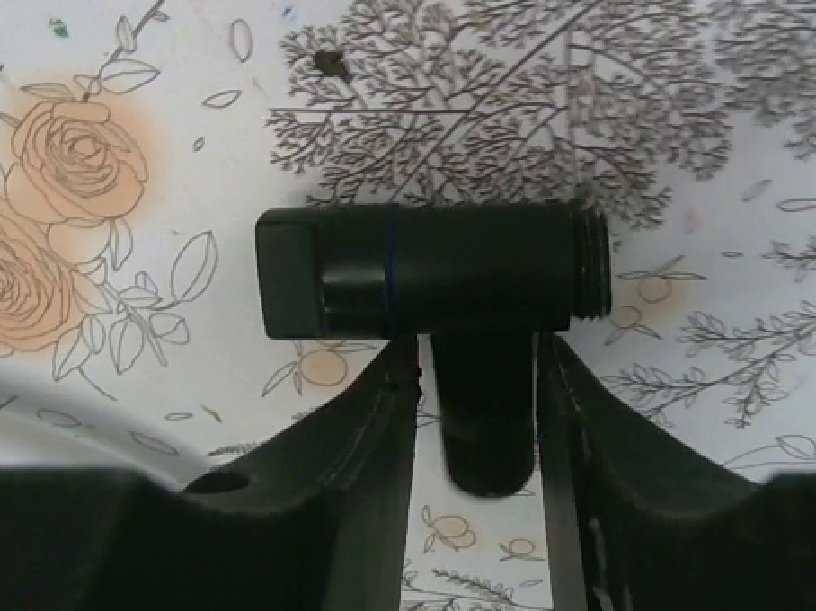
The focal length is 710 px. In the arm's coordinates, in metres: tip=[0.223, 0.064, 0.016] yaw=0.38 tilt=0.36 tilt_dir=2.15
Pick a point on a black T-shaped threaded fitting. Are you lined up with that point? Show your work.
Black T-shaped threaded fitting: pixel (432, 270)
Where the gripper would land: (479, 352)
Error right in the picture ~ -0.006 m
Error up in the picture ~ 0.027 m
Picture right, in the arm's axes = (cos(yaw), sin(yaw)) = (cos(0.38), sin(0.38)) = (0.929, 0.371)
Picture up, in the arm's axes = (-sin(yaw), cos(yaw)) = (-0.371, 0.929)
Move = error right * picture right + error up * picture up = -0.006 * (0.929, 0.371) + 0.027 * (-0.371, 0.929) = (-0.016, 0.023) m
New position = tip + move = (0.223, 0.064) + (-0.016, 0.023) = (0.207, 0.087) m
Distance to move = sqrt((-0.016)**2 + 0.023**2) = 0.028 m
Lined up (within 0.02 m)? 0.028 >= 0.02, so no
